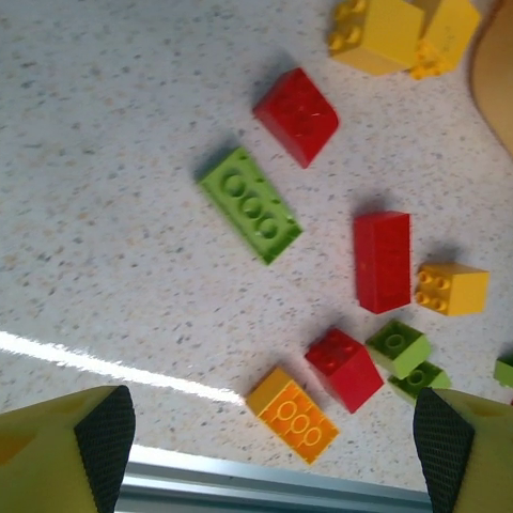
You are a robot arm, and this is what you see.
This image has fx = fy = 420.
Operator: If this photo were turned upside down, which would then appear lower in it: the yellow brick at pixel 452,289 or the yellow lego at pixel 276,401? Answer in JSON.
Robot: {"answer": "the yellow brick"}
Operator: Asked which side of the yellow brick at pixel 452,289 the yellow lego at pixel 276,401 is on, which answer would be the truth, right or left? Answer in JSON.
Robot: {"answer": "left"}
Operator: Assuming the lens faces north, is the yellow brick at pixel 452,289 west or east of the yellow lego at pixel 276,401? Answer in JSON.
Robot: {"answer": "east"}
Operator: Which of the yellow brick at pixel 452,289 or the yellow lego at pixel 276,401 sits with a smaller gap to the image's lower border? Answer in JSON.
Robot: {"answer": "the yellow lego"}
